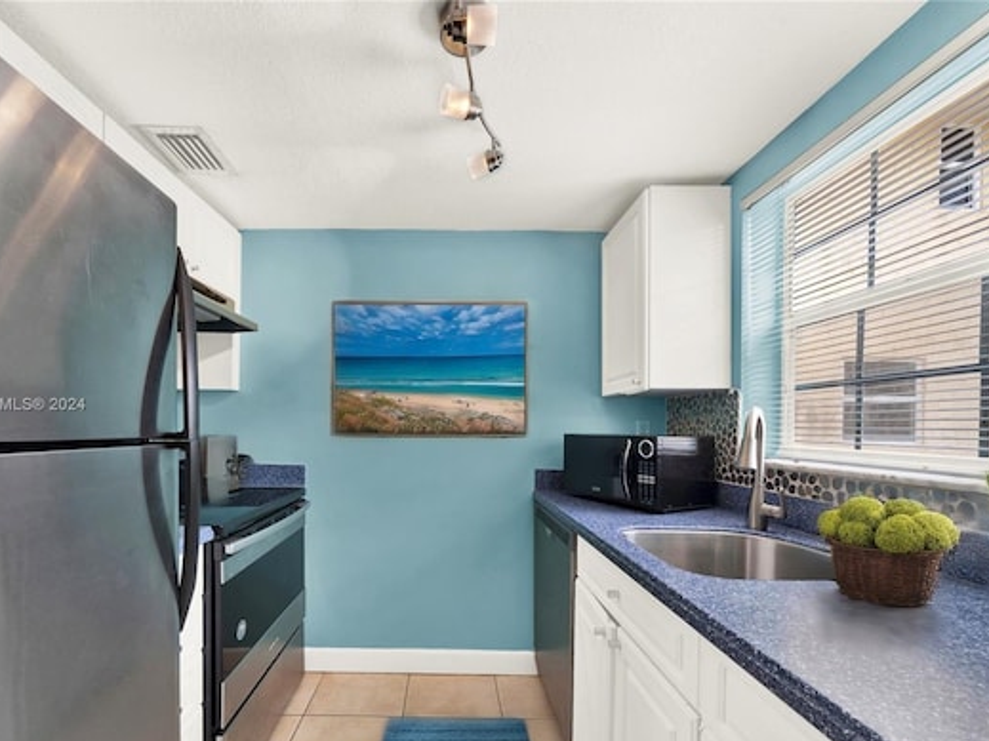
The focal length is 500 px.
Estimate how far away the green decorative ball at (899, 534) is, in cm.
93.0
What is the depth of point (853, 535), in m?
0.981
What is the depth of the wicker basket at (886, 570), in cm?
94.3
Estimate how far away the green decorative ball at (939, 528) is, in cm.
92.4
